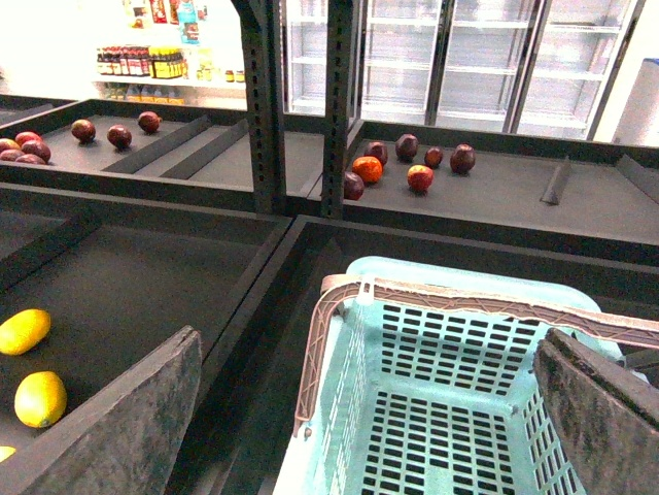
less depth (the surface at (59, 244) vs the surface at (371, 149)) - The surface at (59, 244).
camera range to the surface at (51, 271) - 83.3 centimetres.
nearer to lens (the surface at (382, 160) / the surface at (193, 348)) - The surface at (193, 348).
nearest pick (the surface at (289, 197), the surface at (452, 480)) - The surface at (452, 480).
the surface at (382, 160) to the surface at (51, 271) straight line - 94.5 centimetres.
